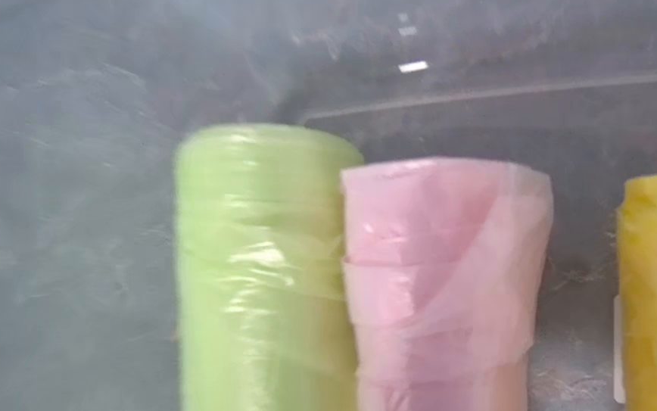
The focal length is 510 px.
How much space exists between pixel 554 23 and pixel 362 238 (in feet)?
0.301

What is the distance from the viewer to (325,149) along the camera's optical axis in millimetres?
129

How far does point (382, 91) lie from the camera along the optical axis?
0.567 ft

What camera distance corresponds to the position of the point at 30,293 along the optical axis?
0.750 feet

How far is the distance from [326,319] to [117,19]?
146 millimetres

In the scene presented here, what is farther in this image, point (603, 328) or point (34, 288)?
point (34, 288)

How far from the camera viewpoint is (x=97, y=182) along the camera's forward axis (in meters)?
0.219

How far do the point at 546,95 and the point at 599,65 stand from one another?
0.69 inches

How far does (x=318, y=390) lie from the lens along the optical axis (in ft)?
0.405

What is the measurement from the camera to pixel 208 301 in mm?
136

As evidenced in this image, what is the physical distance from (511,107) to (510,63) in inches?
0.49

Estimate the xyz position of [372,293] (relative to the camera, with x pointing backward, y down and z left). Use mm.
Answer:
(-112, 18, -10)

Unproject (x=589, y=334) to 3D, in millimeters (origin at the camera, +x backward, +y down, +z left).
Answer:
(-139, 36, -79)

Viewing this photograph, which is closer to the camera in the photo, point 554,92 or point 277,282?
point 277,282

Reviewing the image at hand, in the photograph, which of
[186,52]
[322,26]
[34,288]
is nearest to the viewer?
[322,26]

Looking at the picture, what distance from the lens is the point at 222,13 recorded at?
0.658 feet

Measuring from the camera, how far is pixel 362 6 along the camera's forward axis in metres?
0.178
